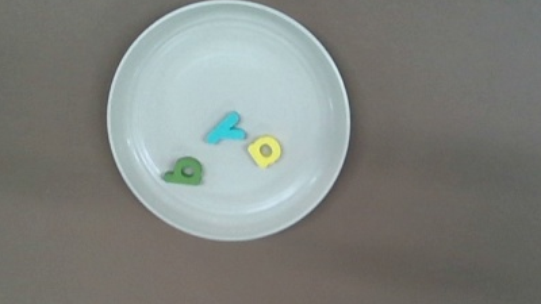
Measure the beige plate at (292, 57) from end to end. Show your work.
True span ≈ 19.9 cm
Opposite edges: (107, 120), (350, 120)
Span in pixels = 350 - 107 = 243 px
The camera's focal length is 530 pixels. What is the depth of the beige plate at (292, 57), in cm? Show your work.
Distance = focal length × true span / span in pixels = 530 × 19.9 / 243 = 43.4 cm
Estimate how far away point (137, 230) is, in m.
0.49
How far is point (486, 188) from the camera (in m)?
0.46
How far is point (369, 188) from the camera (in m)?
0.47
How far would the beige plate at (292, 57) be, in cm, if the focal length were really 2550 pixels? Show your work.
Distance = focal length × true span / span in pixels = 2550 × 19.9 / 243 = 208.8 cm
